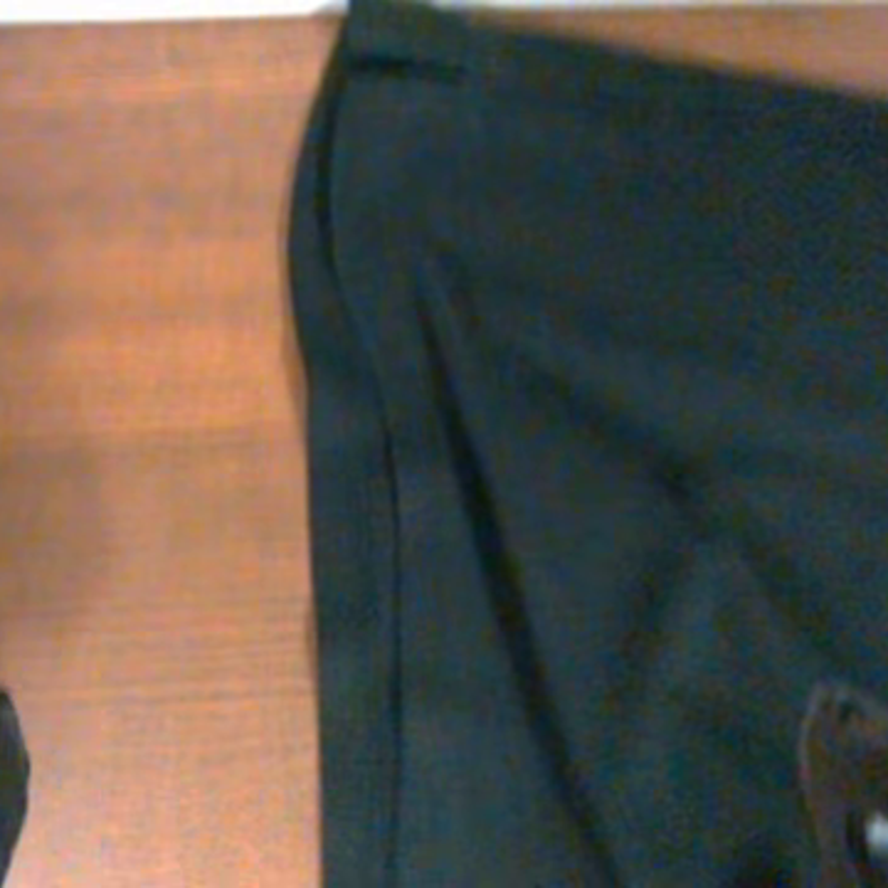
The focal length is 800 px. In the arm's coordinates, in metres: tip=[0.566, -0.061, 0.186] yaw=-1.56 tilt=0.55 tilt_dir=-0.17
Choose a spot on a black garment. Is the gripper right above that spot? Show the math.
Black garment: pixel (753, 341)
Going straight down, the gripper lands at: (355, 583)
Error right in the picture ≈ 0.149 m
Error up in the picture ≈ 0.091 m
Picture right, in the arm's axes = (cos(yaw), sin(yaw)) = (cos(-1.56), sin(-1.56)) = (0.011, -1.000)
Picture up, in the arm's axes = (-sin(yaw), cos(yaw)) = (1.000, 0.011)
Move = error right × picture right + error up × picture up = 0.149 × (0.011, -1.000) + 0.091 × (1.000, 0.011) = (0.093, -0.148) m
New position = tip + move = (0.566, -0.061) + (0.093, -0.148) = (0.659, -0.209) m
Length of the move = √(0.093² + (-0.148)²) = 0.175 m
Lined up (within 0.02 m)? 0.175 ≥ 0.02, so no
